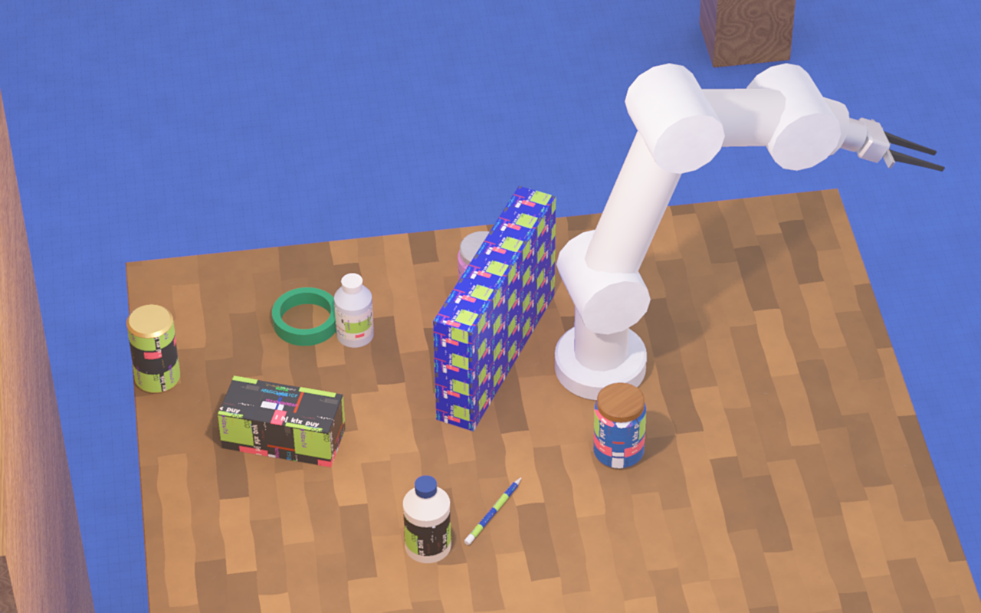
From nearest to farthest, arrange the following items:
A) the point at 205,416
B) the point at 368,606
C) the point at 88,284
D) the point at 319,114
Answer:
the point at 368,606, the point at 205,416, the point at 88,284, the point at 319,114

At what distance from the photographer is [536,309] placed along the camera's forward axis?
12.837 ft

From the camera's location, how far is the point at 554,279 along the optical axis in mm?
3955

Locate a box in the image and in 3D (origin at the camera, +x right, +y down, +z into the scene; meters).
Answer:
(494, 308), at (0.006, 0.003, 3.713)

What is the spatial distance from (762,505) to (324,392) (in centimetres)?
63.1

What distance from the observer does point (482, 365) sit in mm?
3736

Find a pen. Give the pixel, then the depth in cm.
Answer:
(492, 512), 367.3 cm

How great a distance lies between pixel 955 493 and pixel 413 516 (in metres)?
1.678

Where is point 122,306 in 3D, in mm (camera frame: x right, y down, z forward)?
(-731, -1, 5292)

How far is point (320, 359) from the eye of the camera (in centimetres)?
389.1

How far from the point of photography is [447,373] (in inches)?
146.65

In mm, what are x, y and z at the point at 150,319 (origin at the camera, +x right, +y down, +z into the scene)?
(-482, 19, 3780)

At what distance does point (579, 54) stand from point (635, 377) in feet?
6.924

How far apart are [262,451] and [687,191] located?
1958mm

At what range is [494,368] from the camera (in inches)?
149.48

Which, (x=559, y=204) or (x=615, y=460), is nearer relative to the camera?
(x=615, y=460)

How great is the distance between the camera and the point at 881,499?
3694 millimetres

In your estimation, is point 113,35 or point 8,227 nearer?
point 8,227

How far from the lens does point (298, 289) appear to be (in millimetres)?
3960
